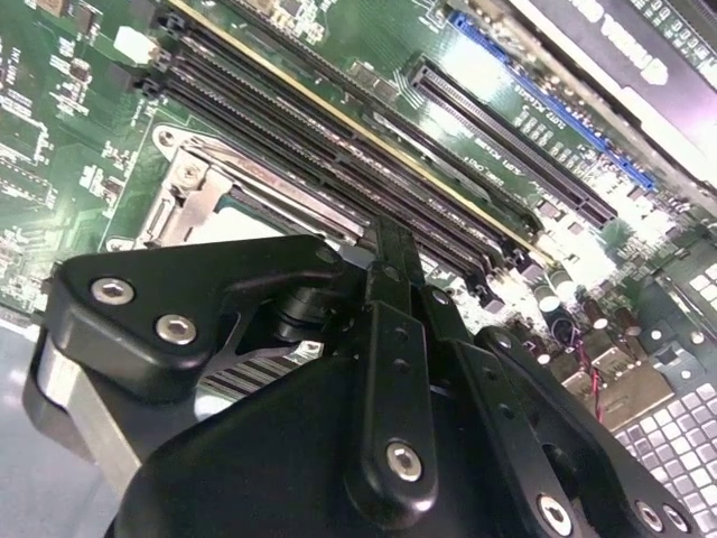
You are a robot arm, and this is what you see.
Is it point 131,240 or point 592,72 that's farther from the camera? Answer: point 131,240
Which is the far one, point 212,96 or point 640,318? Answer: point 640,318
Range to point 606,49? Answer: approx. 7 cm
